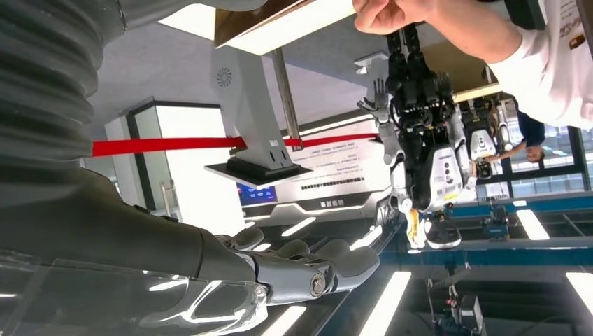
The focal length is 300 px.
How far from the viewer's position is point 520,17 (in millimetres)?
910

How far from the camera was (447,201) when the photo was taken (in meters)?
1.92

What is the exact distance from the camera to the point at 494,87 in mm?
2148
